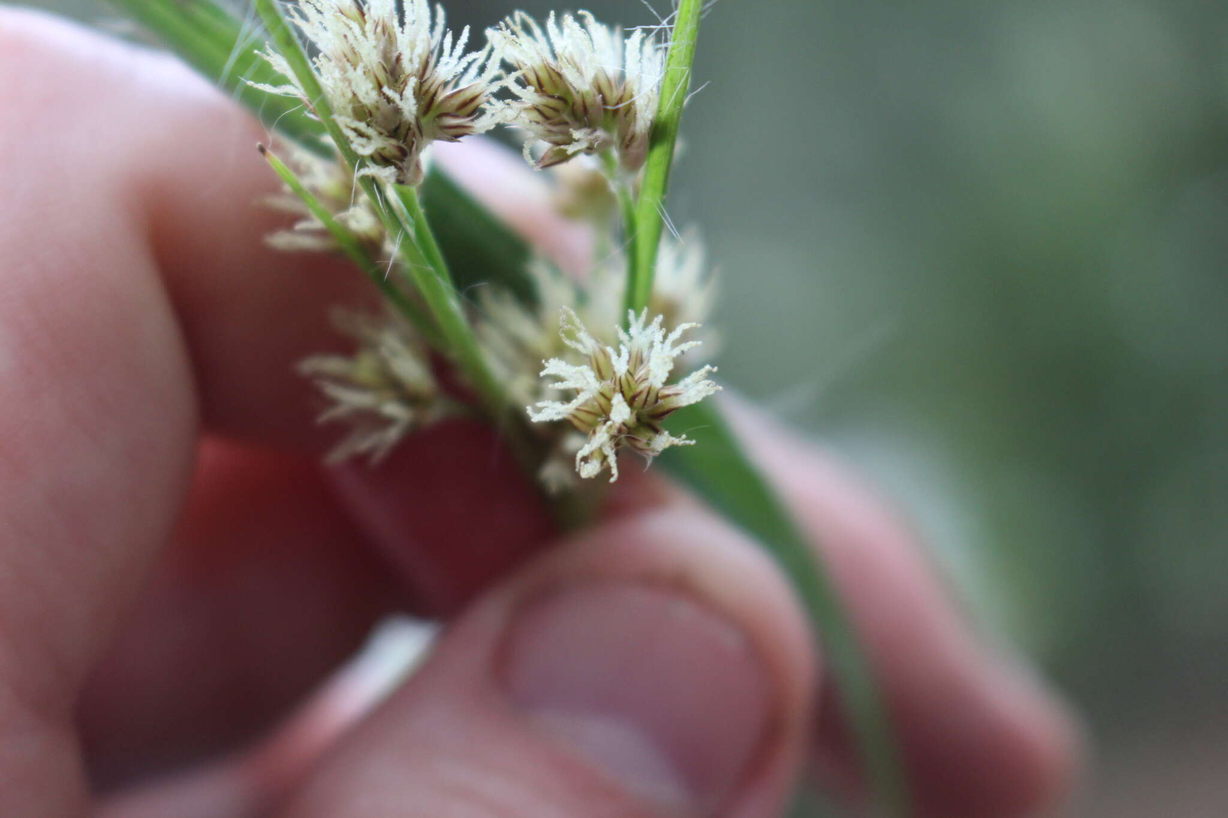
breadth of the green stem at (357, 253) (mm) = 1
